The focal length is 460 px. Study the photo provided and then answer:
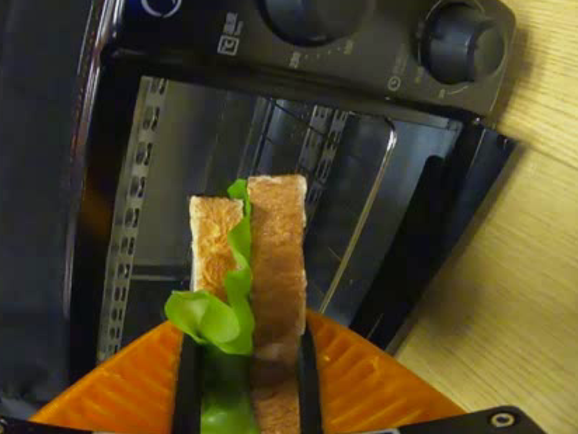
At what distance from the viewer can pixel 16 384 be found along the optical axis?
0.831m

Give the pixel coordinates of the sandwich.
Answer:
(258, 280)

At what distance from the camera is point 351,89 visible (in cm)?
15.1

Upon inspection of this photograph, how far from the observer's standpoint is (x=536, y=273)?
0.646ft

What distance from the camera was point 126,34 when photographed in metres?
0.106

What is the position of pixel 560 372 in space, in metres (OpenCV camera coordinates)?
(0.126, 0.090, 0.176)

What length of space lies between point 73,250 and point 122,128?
5.2cm

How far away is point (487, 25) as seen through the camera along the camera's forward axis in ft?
0.469

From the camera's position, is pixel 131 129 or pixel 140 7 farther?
pixel 131 129

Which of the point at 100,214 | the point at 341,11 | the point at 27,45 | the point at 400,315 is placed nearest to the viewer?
the point at 341,11

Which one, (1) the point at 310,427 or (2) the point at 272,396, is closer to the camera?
(1) the point at 310,427

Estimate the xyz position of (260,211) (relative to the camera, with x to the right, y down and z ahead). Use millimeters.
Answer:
(-9, -2, 141)

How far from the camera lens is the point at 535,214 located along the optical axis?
20.0 cm

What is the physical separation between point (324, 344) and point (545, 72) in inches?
6.97

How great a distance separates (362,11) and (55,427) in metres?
0.146

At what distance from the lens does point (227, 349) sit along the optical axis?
12.5 centimetres

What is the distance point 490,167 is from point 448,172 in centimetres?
2.2

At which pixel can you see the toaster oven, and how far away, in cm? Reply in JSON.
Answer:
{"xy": [296, 69], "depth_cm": 13.4}

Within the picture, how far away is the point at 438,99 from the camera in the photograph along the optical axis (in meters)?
0.172
